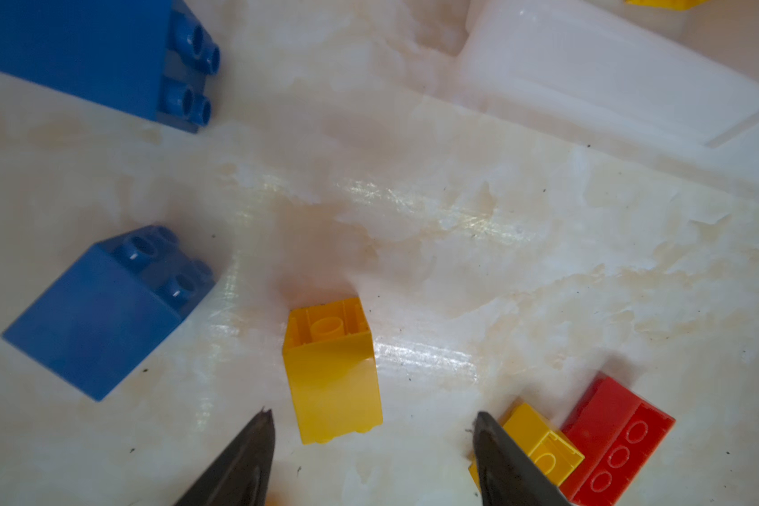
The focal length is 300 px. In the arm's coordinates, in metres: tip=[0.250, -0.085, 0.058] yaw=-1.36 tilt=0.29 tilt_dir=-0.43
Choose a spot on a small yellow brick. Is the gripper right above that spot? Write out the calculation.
Small yellow brick: at (330, 368)
Spot straight below the gripper: (362, 388)
Gap right in the picture ≈ -0.011 m
Gap up in the picture ≈ 0.010 m
Picture right, in the arm's axes = (cos(yaw), sin(yaw)) = (cos(-1.36), sin(-1.36)) = (0.209, -0.978)
Picture up, in the arm's axes = (-sin(yaw), cos(yaw)) = (0.978, 0.209)
Move = gap right × picture right + gap up × picture up = -0.011 × (0.209, -0.978) + 0.010 × (0.978, 0.209) = (0.007, 0.013) m
New position = tip + move = (0.250, -0.085) + (0.007, 0.013) = (0.257, -0.072) m
Length of the move = √(0.007² + 0.013²) = 0.015 m
Lined up (within 0.02 m)? 0.015 < 0.02, so yes
